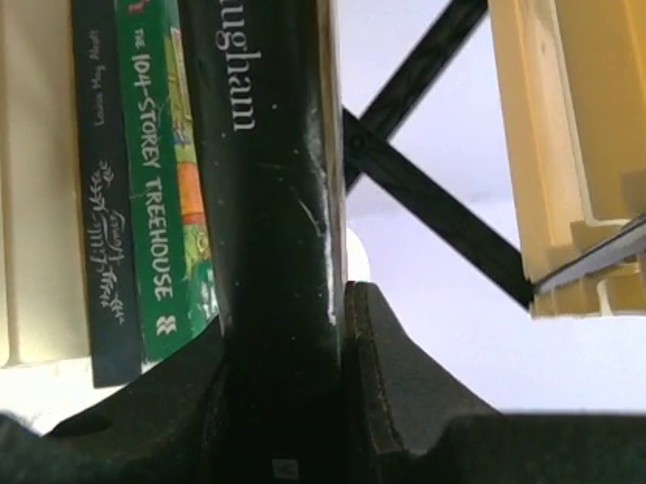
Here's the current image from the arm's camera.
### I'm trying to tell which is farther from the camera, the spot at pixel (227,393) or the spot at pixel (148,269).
the spot at pixel (148,269)

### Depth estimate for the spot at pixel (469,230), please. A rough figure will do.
413 mm

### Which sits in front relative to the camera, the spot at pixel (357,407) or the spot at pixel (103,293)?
the spot at pixel (357,407)

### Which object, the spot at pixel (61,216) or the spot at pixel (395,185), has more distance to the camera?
the spot at pixel (395,185)

